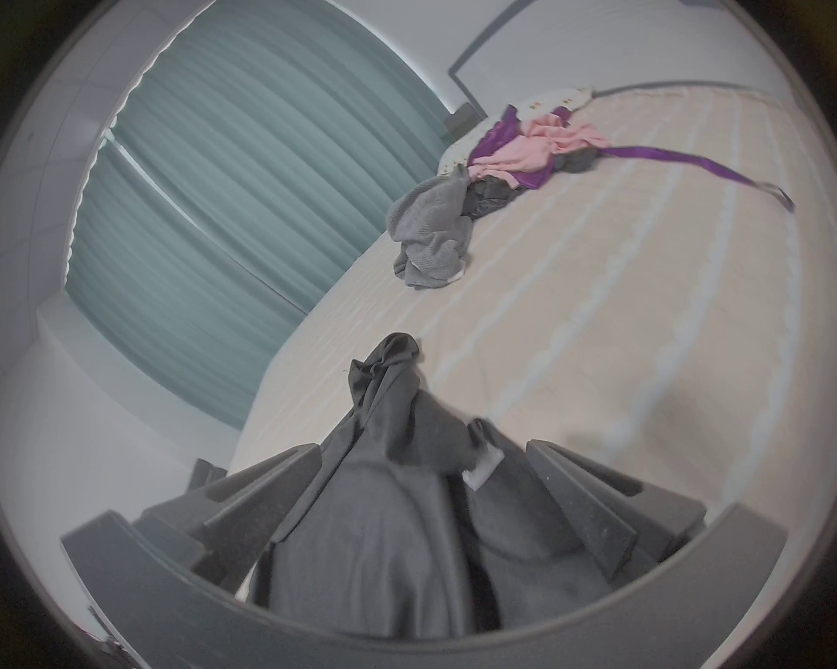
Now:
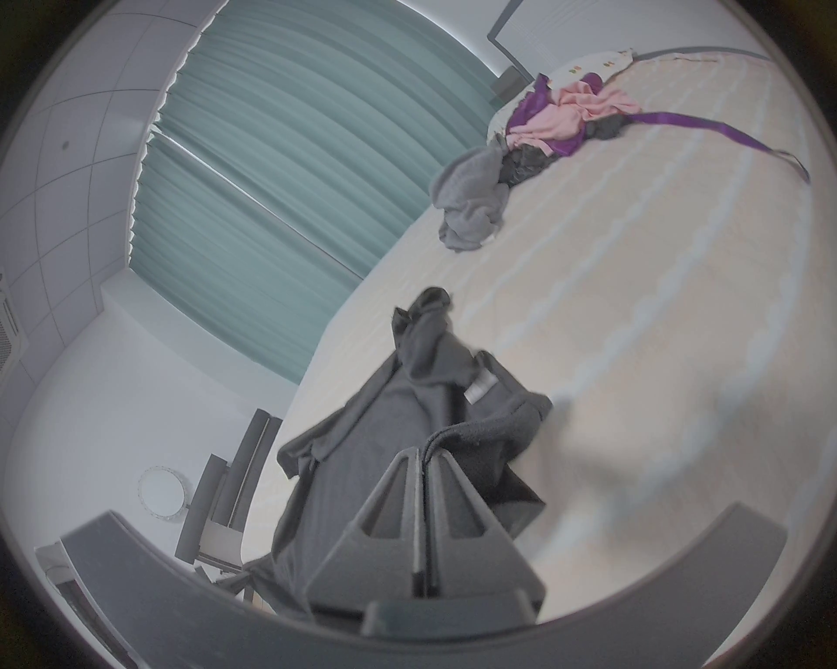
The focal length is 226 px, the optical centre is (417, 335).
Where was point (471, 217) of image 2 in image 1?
[438, 251]
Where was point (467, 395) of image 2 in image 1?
[467, 478]
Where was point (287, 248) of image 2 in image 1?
[227, 279]
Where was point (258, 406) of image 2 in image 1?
[198, 456]
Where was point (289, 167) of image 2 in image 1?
[234, 191]
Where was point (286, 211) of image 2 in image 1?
[227, 238]
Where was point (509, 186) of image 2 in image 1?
[472, 218]
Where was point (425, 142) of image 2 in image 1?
[376, 174]
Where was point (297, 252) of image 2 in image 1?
[238, 284]
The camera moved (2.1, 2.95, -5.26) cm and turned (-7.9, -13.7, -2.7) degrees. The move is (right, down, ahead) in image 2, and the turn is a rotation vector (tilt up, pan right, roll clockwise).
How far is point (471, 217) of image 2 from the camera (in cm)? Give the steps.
Same point in image 1: (438, 251)
Lens distortion: too large to triangulate
Depth by eye ≈ 31.9 cm
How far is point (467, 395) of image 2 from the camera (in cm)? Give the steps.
Same point in image 1: (467, 478)
Lens distortion: too large to triangulate
Depth by eye ≈ 19.4 cm
